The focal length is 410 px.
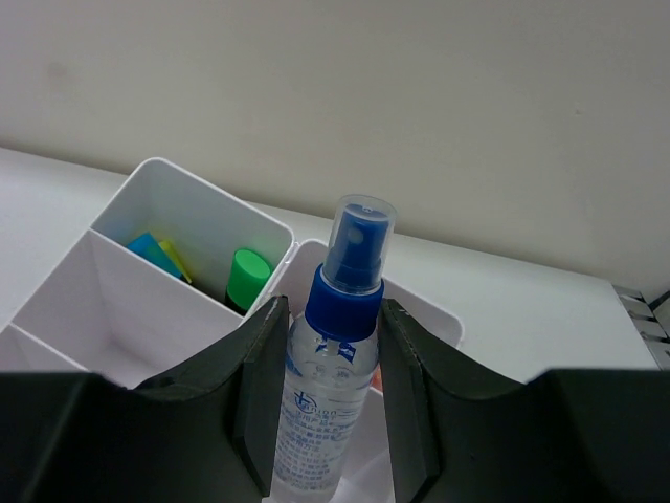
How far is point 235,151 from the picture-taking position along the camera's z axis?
1.262 feet

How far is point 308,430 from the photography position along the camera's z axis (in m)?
0.138

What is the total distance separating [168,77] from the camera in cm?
33.2

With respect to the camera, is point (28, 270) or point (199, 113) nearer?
point (28, 270)

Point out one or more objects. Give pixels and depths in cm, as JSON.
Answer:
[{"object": "blue cap", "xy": [343, 309], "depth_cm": 12.0}, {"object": "white bins", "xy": [209, 194], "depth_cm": 23.2}]

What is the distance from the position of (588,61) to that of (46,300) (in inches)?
15.93

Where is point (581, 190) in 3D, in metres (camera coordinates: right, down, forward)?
(0.254, -0.061, 0.415)

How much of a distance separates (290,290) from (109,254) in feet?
0.324

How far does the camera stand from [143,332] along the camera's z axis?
0.848 feet

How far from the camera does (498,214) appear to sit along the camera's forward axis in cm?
43.9

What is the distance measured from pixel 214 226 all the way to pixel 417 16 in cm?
21.2

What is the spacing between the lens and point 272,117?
35.8 cm

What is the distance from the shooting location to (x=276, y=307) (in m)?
0.131

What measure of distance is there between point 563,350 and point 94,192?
1.597ft

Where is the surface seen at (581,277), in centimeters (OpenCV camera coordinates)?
(31.3, 3.4, 51.1)

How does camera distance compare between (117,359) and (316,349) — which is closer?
(316,349)

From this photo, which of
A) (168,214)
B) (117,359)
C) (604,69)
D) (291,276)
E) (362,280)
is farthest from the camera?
(604,69)

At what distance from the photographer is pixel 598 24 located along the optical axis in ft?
0.989
